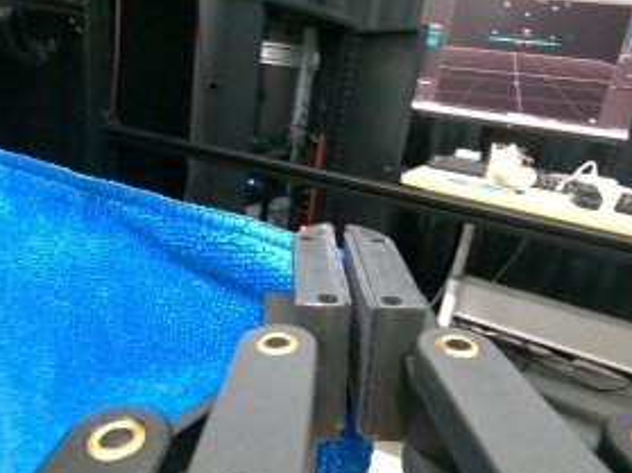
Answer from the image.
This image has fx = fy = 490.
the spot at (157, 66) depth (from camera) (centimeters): 132
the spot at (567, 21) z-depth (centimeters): 131
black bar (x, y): (499, 216)
